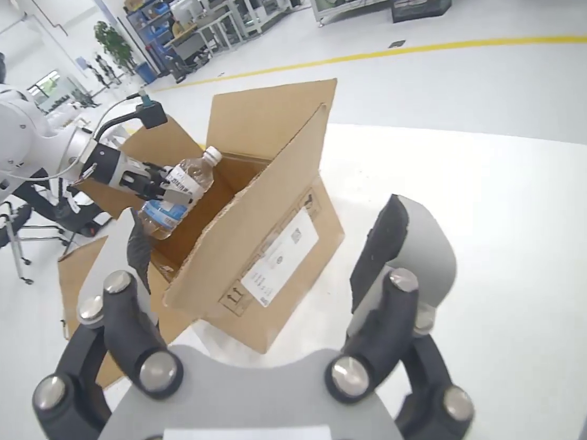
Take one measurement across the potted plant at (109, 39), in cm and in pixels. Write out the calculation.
Real size ≈ 104.2 cm
Opposite edges: (96, 24), (134, 67)
Apparent size = √((134 - 96)² + (67 - 24)²) = 57 px
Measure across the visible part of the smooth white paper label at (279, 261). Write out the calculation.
Real size ≈ 13.2 cm
Opposite edges: (252, 295), (312, 223)
Apparent size = √((312 - 252)² + (295 - 223)²) = 94 px
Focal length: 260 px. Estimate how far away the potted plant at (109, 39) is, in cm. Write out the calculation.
Depth = focal length × real size / apparent size = 260 × 104.2 / 57 = 475.3 cm
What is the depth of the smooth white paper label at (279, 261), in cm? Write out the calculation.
Depth = focal length × real size / apparent size = 260 × 13.2 / 94 = 36.5 cm
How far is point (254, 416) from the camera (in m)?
0.05
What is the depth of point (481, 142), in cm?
43.1
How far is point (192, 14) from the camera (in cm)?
428.8
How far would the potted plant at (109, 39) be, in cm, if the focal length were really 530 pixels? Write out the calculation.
Depth = focal length × real size / apparent size = 530 × 104.2 / 57 = 968.9 cm
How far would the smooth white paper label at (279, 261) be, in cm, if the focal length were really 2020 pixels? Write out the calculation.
Depth = focal length × real size / apparent size = 2020 × 13.2 / 94 = 283.7 cm
